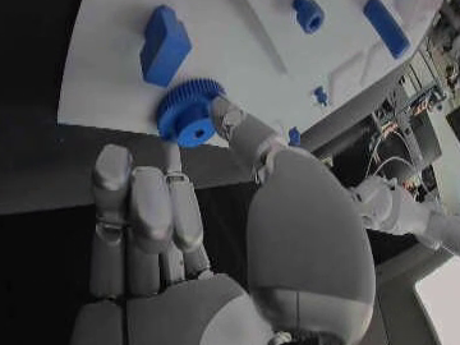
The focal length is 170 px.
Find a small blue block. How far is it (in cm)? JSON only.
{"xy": [168, 44], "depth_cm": 5.6}
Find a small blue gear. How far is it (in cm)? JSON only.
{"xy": [183, 116], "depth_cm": 12.1}
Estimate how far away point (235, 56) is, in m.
0.11
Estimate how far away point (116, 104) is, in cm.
10.1
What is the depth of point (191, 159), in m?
0.24
